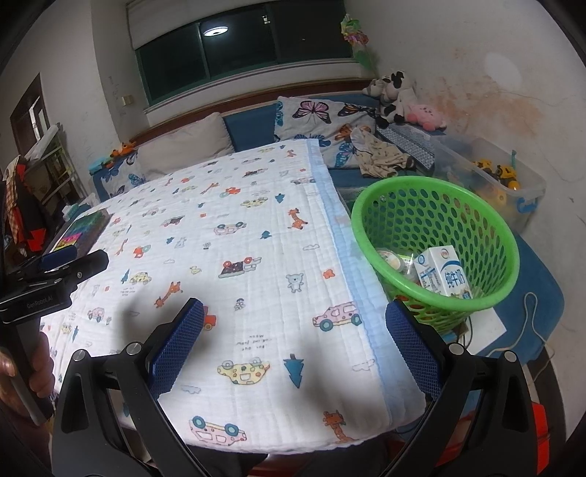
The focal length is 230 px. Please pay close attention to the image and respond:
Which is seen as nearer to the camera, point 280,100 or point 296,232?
point 296,232

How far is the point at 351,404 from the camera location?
0.466 ft

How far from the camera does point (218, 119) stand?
1.152 m

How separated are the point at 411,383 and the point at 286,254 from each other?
8.14 inches

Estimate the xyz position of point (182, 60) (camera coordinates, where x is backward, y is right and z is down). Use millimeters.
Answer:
(-1455, -1069, -1667)

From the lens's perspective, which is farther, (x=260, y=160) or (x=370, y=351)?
(x=260, y=160)

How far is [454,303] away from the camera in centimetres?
17.6

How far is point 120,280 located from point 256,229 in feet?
0.853

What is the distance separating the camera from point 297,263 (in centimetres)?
27.1

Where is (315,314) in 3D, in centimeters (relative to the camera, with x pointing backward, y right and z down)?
(-21.5, 2.0, 7.8)

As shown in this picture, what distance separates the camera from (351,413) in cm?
13.6

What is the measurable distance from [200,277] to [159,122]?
2.135m

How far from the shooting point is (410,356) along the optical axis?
0.247 feet

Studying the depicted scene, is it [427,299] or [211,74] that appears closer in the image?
[427,299]

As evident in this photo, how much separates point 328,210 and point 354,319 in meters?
0.181

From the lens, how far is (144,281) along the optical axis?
0.287 metres

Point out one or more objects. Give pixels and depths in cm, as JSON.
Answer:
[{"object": "green basket", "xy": [435, 191], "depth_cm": 35.5}]

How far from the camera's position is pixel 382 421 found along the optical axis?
0.125m
